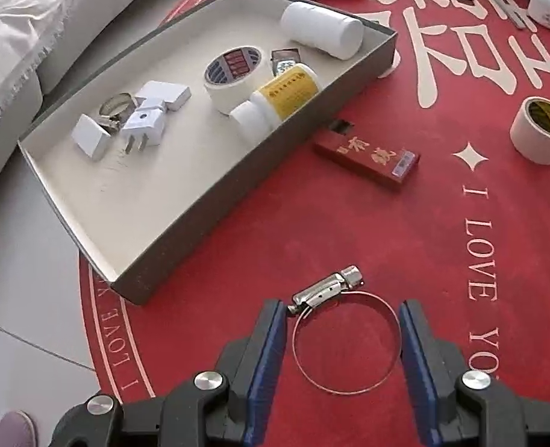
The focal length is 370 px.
**Question:** For the surface at <152, 149> and the surface at <388, 246>, which is farther from the camera?
A. the surface at <388, 246>
B. the surface at <152, 149>
**Answer:** B

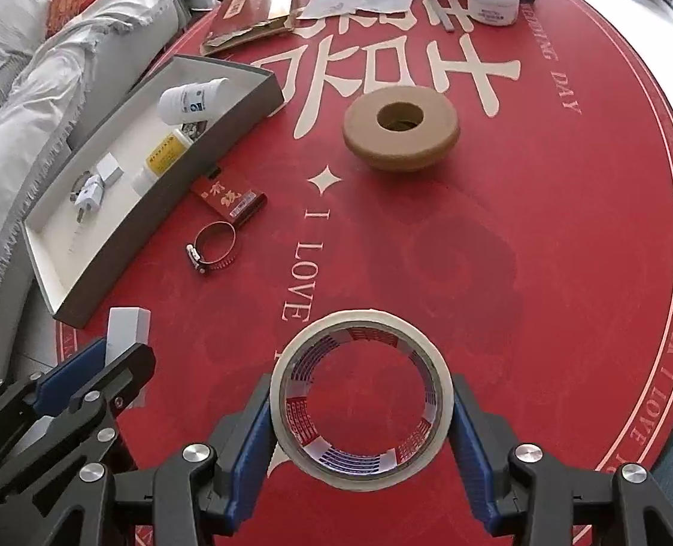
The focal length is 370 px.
**Question:** For the surface at <564, 490> and the surface at <495, 407>, which is farther from the camera?
A. the surface at <495, 407>
B. the surface at <564, 490>
**Answer:** A

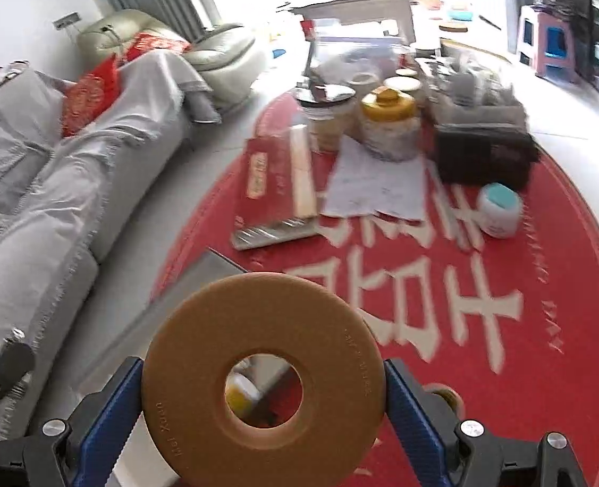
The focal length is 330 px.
**Question:** For the surface at <131, 251> and the surface at <274, 343>, which is farther from the camera?
A. the surface at <274, 343>
B. the surface at <131, 251>
**Answer:** B

